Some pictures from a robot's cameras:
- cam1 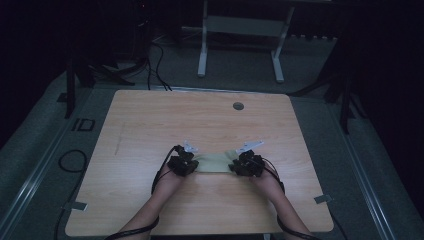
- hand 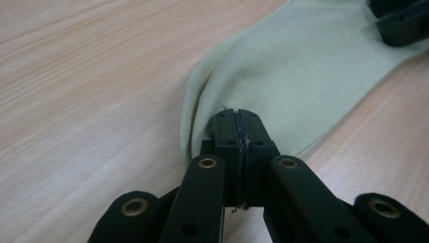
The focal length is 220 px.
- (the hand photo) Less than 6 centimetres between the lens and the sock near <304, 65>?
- no
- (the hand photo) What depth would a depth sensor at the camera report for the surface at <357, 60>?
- roughly 12.7 centimetres
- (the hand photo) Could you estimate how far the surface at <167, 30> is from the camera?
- roughly 13.8 centimetres
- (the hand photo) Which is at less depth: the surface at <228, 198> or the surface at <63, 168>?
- the surface at <228, 198>
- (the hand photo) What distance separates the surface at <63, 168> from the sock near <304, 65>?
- roughly 13.3 centimetres
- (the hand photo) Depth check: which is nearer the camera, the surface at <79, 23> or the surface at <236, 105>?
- the surface at <236, 105>
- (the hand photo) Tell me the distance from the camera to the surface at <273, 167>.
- roughly 6.9 centimetres
